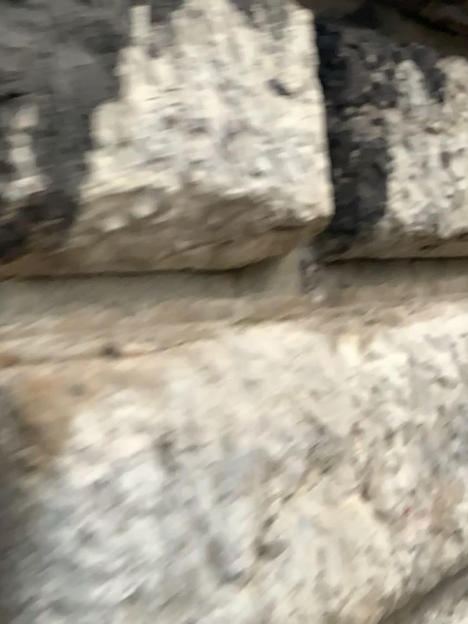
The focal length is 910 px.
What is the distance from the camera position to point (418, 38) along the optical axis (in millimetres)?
1435

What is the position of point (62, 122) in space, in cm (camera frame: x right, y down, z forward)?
(-15, -16, 78)

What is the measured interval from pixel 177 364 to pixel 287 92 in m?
0.36

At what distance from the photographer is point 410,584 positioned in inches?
45.2

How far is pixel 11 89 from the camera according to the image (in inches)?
29.3

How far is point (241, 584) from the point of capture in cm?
91

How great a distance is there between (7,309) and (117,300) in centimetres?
14

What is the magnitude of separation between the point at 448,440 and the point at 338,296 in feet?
0.82

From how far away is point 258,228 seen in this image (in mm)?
1013

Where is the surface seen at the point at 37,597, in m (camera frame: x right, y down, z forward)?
(-0.16, 0.23, 0.78)

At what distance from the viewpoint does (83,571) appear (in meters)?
0.79

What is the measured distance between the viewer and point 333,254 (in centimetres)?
122

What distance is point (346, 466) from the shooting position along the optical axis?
107cm

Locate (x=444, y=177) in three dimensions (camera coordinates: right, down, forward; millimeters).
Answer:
(316, -201, 1342)

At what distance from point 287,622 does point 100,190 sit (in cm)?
48

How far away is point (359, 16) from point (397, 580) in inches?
32.2

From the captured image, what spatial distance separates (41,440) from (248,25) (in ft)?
1.65

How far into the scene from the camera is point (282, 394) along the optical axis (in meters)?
1.00
